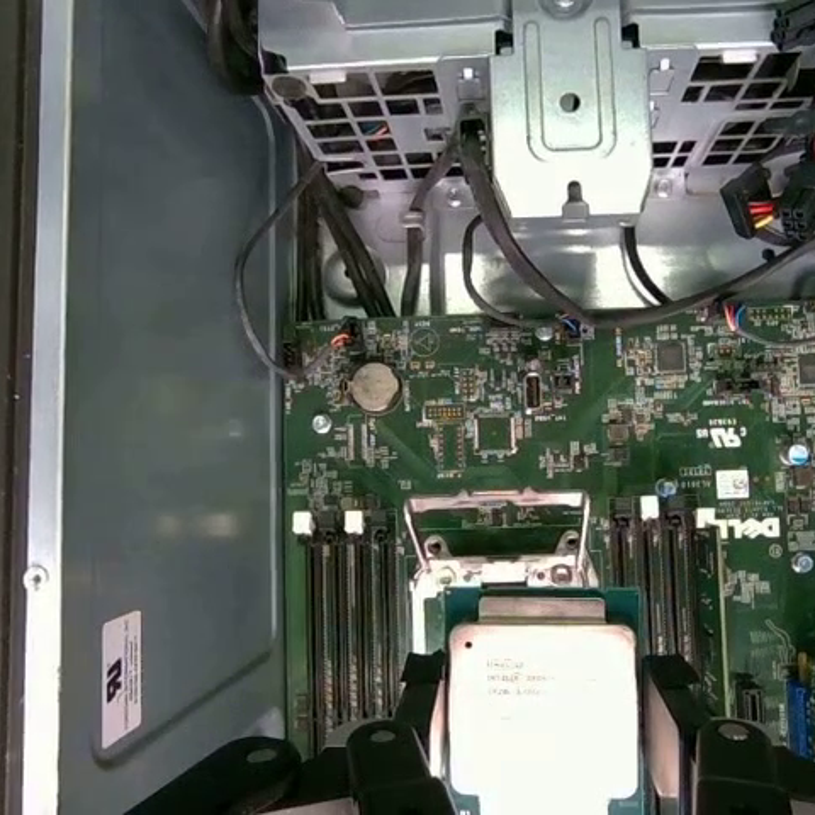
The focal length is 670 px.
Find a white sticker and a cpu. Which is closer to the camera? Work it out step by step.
White sticker: pixel (121, 680), depth: about 16.7 cm
Cpu: pixel (542, 713), depth: about 14.7 cm
Depths: 14.7 < 16.7
Answer: cpu
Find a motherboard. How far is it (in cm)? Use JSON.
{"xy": [518, 425], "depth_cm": 27.9}
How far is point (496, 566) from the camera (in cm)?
26.6
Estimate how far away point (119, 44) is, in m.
0.169
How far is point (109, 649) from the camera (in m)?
0.163
